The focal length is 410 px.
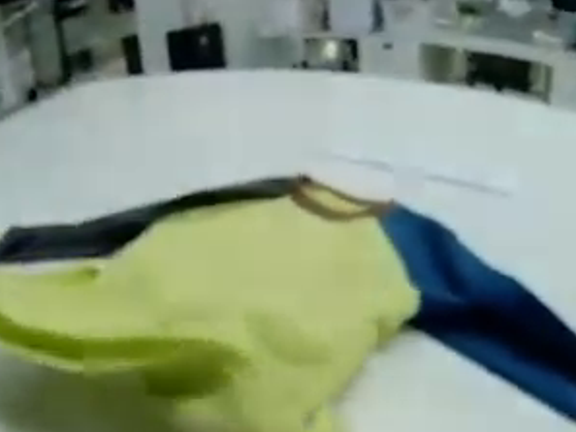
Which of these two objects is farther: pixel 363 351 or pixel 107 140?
pixel 107 140

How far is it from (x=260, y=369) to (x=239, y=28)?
3071mm

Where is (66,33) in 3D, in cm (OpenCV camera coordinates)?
(-326.8, -278.0, 496.0)

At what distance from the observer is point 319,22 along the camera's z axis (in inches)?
104.83

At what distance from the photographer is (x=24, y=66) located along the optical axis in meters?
4.69

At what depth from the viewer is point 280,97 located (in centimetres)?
97.0

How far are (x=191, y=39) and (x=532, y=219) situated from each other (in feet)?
8.98

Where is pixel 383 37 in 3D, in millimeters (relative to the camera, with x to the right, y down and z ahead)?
(556, -1106, 2277)

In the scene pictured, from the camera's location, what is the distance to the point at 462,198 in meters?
0.48

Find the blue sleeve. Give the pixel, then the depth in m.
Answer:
(553, 365), 0.240 m

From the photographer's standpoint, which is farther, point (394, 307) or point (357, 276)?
point (357, 276)

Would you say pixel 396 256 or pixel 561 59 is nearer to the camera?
pixel 396 256

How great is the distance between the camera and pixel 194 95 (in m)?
1.08

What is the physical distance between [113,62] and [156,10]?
9.063ft

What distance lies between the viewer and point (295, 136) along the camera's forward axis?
700 mm

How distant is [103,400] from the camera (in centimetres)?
25.9

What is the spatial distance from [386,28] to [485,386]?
2532 millimetres

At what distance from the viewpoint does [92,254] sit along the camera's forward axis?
0.43m
